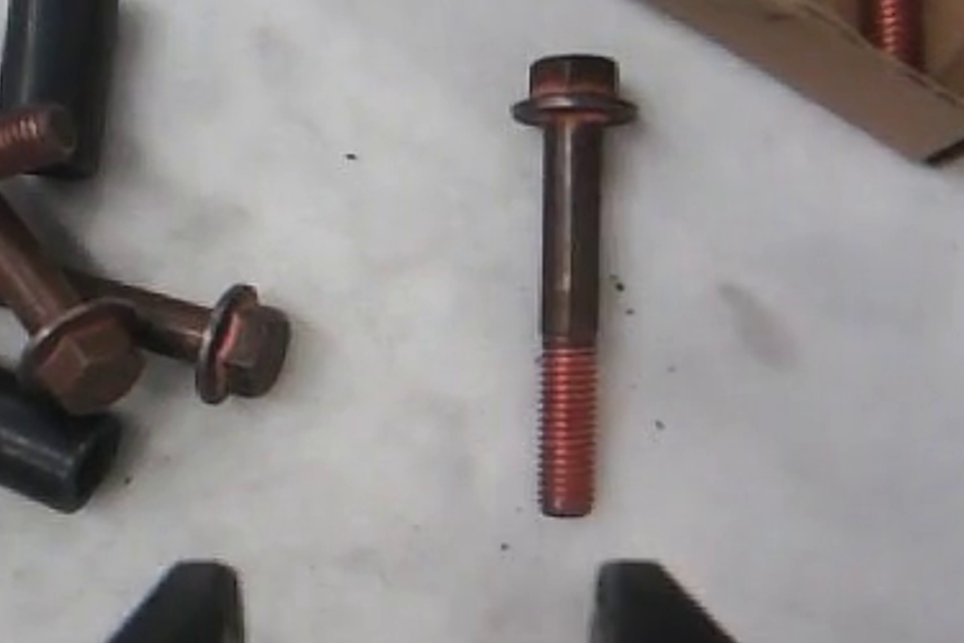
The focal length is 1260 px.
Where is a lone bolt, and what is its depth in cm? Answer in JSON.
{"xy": [569, 273], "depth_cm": 20.3}
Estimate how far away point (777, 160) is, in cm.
21.1
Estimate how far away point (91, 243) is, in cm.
22.1
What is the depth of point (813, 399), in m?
0.207
